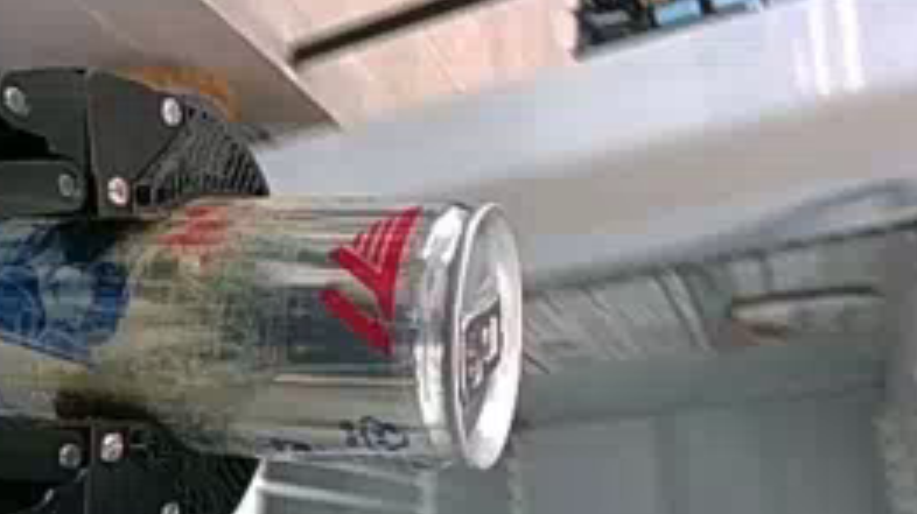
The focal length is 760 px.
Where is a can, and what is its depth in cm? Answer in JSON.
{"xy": [299, 326], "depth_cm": 12.8}
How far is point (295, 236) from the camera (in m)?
0.14
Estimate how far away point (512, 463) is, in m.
0.63
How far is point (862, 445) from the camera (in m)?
0.55
